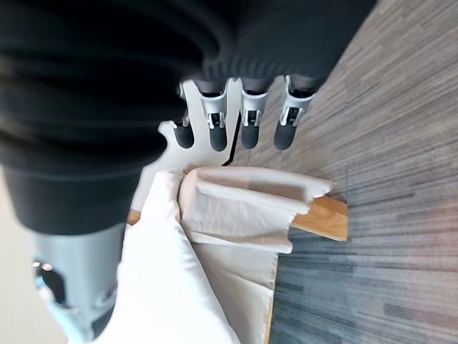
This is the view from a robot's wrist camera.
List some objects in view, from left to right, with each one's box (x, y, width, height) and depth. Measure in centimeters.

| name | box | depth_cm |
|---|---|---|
| white cloth | [94, 172, 146, 172] | 47.3 |
| beige fabric | [179, 167, 153, 177] | 56.1 |
| wooden board | [291, 196, 57, 45] | 66.9 |

